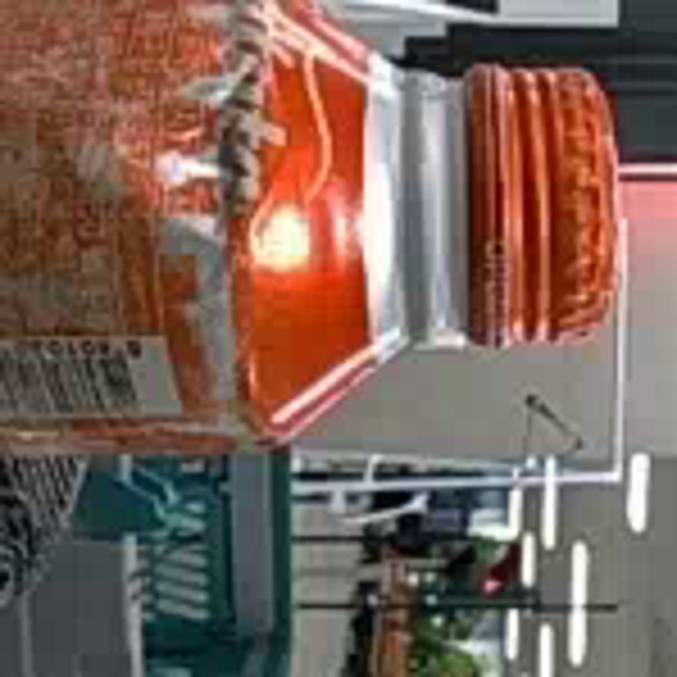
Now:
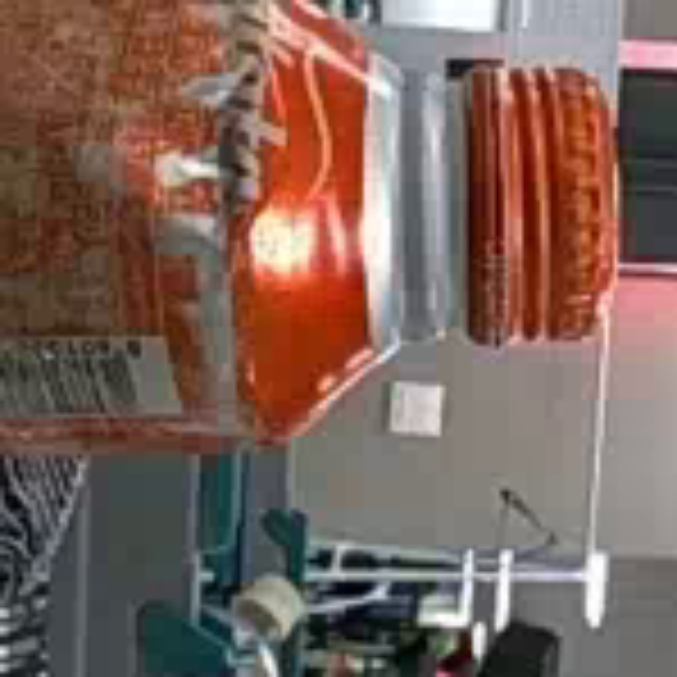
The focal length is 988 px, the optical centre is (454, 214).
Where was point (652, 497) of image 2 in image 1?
out of view
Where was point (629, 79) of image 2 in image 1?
out of view
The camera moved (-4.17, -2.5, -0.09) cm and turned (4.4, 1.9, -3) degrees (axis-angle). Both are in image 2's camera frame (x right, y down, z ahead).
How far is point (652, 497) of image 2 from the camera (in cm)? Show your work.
Same point in image 1: out of view, so can't triangulate
Depth by eye ≈ 245.0 cm
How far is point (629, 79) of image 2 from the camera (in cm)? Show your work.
Same point in image 1: out of view, so can't triangulate
Depth by eye ≈ 170.7 cm
